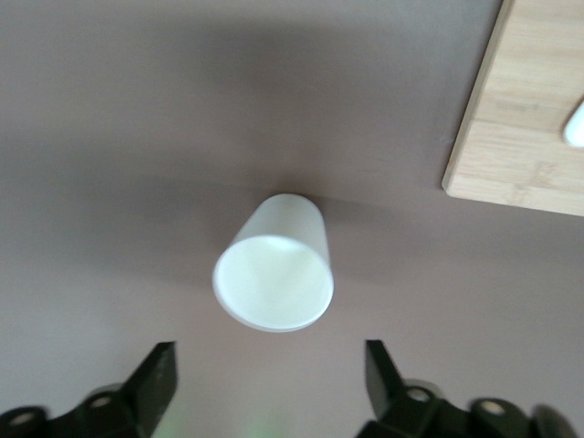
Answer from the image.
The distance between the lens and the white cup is 25 cm.
